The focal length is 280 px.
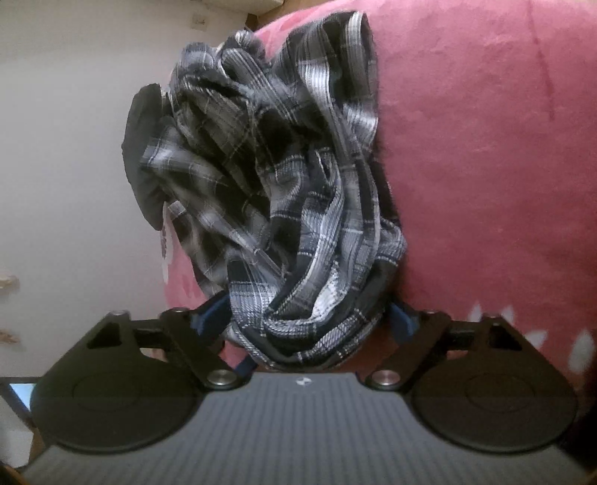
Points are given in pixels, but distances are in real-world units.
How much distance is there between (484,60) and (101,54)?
4.805 ft

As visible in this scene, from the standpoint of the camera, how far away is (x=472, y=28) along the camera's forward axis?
71 mm

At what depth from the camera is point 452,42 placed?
85 millimetres

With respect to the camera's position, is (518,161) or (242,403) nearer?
(242,403)

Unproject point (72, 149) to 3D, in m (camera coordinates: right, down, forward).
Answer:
(-1.095, -0.413, 0.931)

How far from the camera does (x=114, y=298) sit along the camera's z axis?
1.345 metres

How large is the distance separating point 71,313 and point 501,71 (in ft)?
6.216

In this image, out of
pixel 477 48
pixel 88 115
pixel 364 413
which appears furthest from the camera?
pixel 88 115

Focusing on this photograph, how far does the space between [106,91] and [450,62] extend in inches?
56.02

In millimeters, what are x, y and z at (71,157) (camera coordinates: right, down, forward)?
(-1110, -380, 939)

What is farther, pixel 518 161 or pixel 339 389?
pixel 518 161

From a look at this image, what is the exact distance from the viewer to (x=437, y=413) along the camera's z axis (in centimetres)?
4.6

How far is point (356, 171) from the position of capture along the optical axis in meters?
0.116

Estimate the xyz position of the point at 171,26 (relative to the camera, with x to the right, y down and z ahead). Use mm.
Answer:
(-642, -1022, 945)

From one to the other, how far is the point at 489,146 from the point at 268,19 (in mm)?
1423

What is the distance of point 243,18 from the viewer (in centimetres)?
113.0

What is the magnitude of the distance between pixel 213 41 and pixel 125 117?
58.9cm

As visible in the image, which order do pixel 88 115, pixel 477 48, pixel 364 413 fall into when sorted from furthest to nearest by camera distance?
pixel 88 115
pixel 477 48
pixel 364 413

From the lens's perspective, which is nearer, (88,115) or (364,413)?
(364,413)

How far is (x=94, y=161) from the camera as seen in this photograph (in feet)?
3.377

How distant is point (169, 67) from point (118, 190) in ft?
2.182

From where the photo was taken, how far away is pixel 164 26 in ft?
3.033

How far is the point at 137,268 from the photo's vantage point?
138.7cm
